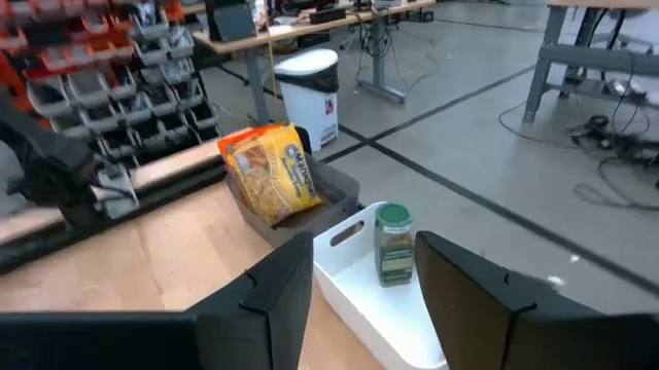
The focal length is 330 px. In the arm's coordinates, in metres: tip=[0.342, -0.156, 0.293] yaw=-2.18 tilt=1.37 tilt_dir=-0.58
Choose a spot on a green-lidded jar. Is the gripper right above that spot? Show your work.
Green-lidded jar: at (394, 232)
Going straight down, the gripper lands: below the picture
Offset right in the picture ≈ 0.040 m
Offset up in the picture ≈ 0.207 m
Picture right, in the arm's axes = (cos(yaw), sin(yaw)) = (cos(-2.18), sin(-2.18)) = (-0.572, -0.820)
Picture up, in the arm's axes = (-sin(yaw), cos(yaw)) = (0.820, -0.572)
Move = offset right × picture right + offset up × picture up = 0.040 × (-0.572, -0.820) + 0.207 × (0.820, -0.572) = (0.147, -0.151) m
New position = tip + move = (0.342, -0.156) + (0.147, -0.151) = (0.489, -0.307) m
Distance to move = √(0.147² + (-0.151)²) = 0.211 m
Lined up (within 0.02 m)? 0.211 ≥ 0.02, so no
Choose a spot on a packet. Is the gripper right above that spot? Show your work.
Packet: at (262, 152)
Going straight down, the gripper lands: below the picture
Offset right in the picture ≈ -0.136 m
Offset up in the picture ≈ 0.383 m
Picture right, in the arm's axes = (cos(yaw), sin(yaw)) = (cos(-2.18), sin(-2.18)) = (-0.572, -0.820)
Picture up, in the arm's axes = (-sin(yaw), cos(yaw)) = (0.820, -0.572)
Move = offset right × picture right + offset up × picture up = -0.136 × (-0.572, -0.820) + 0.383 × (0.820, -0.572) = (0.392, -0.108) m
New position = tip + move = (0.342, -0.156) + (0.392, -0.108) = (0.734, -0.264) m
Distance to move = √(0.392² + (-0.108)²) = 0.407 m
Lined up (within 0.02 m)? 0.407 ≥ 0.02, so no
